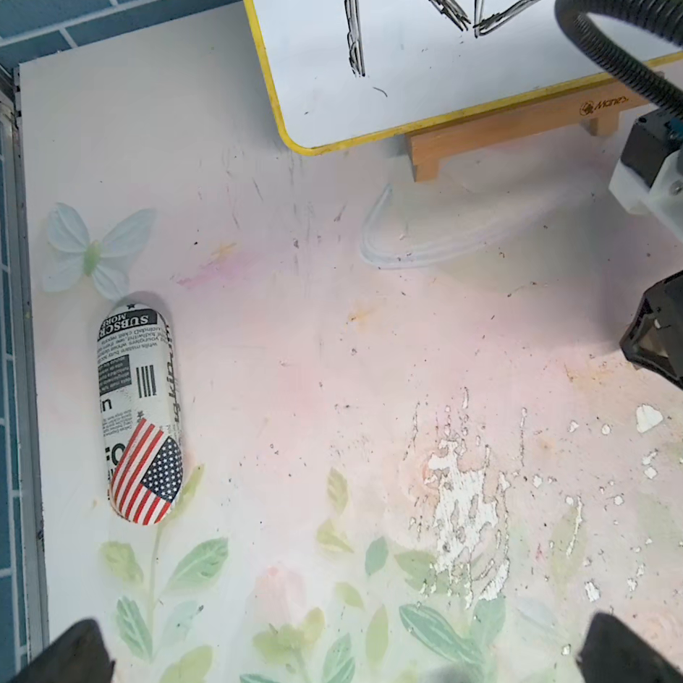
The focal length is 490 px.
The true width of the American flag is 63 mm.
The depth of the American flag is 370 mm.
